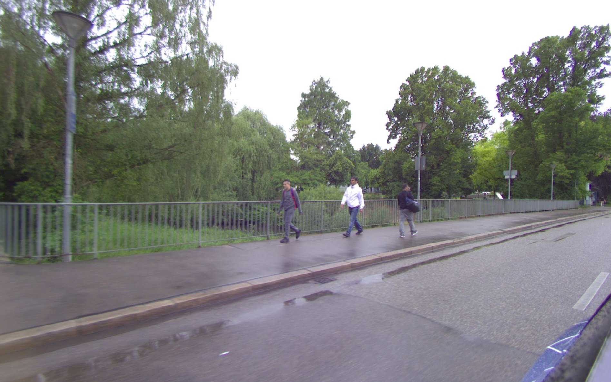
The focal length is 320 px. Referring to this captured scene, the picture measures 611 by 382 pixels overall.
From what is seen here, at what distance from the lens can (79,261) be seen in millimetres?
18541

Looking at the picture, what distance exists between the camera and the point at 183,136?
58.9 ft

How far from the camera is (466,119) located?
145ft

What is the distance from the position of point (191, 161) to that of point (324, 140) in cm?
5607

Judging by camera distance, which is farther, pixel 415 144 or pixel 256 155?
pixel 256 155

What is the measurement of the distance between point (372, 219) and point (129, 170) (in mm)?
14737

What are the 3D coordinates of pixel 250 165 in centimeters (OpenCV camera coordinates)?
(-982, -437, 5711)

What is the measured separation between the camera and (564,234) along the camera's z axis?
11.7 metres

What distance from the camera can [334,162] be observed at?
206 ft

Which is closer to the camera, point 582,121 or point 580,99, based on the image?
point 580,99

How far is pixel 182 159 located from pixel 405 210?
13.7 meters

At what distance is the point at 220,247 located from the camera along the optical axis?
23556 mm

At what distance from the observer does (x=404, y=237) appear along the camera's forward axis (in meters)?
9.61

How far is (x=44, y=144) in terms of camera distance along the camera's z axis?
16612 mm

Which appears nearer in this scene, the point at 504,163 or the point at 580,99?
the point at 580,99

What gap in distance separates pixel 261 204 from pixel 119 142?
48.1 feet

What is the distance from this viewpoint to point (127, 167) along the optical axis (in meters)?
18.7

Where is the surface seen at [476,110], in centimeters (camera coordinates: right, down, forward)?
(2406, -1095, 4545)

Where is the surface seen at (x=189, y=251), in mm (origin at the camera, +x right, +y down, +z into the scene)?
(-8108, 4041, 22333)

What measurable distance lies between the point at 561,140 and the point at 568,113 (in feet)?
14.1

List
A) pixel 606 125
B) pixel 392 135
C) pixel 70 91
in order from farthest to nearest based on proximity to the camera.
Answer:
pixel 392 135 > pixel 606 125 > pixel 70 91

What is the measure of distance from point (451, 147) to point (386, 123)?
38.3 feet

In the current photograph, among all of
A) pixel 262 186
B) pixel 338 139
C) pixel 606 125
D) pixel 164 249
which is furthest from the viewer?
pixel 338 139
